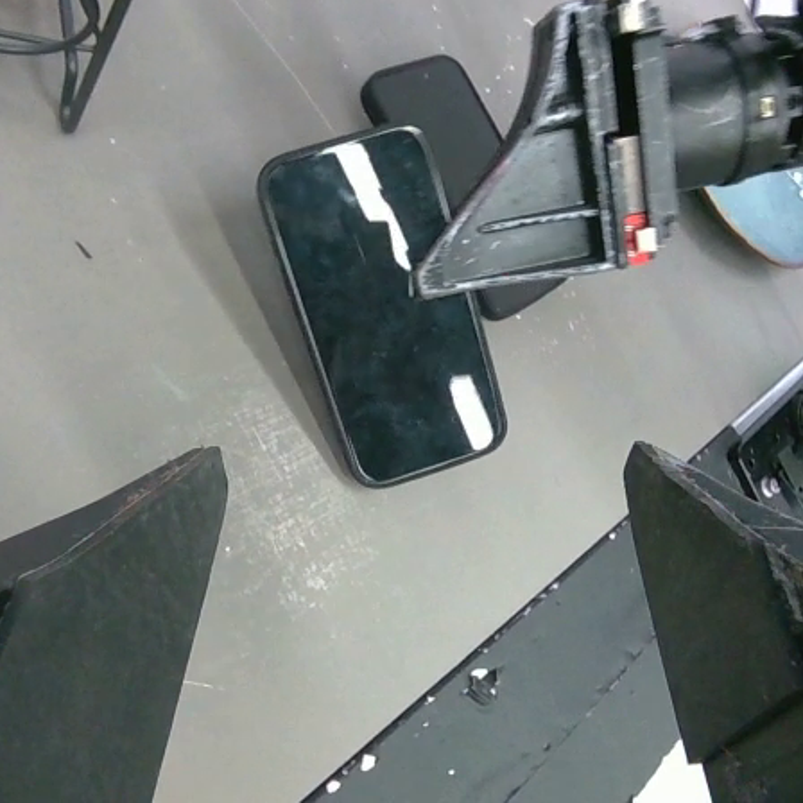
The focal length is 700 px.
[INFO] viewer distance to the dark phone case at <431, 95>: 0.391 m
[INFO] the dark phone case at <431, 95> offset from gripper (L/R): Right: 0.003 m
